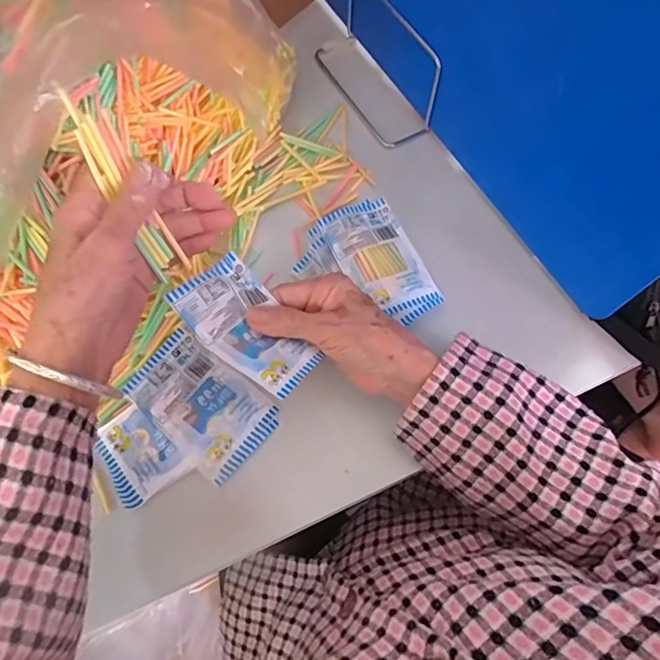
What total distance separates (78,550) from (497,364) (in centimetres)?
27.9

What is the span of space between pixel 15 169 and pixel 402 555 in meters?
0.374

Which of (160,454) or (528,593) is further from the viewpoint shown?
(160,454)

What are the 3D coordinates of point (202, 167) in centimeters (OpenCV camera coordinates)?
(-11.5, -14.7, 44.9)

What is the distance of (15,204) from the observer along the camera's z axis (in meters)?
0.306

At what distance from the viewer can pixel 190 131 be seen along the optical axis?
461mm

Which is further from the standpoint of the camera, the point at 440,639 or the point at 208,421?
the point at 208,421

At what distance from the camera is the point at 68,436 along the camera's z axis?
0.888ft

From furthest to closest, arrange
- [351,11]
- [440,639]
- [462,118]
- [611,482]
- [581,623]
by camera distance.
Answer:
1. [351,11]
2. [462,118]
3. [611,482]
4. [440,639]
5. [581,623]

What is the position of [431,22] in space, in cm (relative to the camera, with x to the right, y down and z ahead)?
(8.7, -26.3, 42.1)

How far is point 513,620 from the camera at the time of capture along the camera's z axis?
0.240 m

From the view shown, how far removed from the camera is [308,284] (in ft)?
1.148

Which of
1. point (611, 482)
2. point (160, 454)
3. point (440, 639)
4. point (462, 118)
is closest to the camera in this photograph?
point (440, 639)

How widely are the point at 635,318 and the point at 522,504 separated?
167 millimetres

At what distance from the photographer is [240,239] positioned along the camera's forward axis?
17.53 inches

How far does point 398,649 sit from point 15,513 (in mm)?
206

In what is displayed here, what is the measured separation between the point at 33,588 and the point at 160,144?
356 mm

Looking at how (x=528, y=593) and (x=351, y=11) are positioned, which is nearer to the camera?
(x=528, y=593)

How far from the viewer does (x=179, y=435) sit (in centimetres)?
37.7

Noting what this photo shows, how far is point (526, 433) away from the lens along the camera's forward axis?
0.328m

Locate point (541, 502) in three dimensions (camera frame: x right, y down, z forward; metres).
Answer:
(0.136, 0.111, 0.319)

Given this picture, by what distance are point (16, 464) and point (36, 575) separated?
59mm

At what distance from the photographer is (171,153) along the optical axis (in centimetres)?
45.4
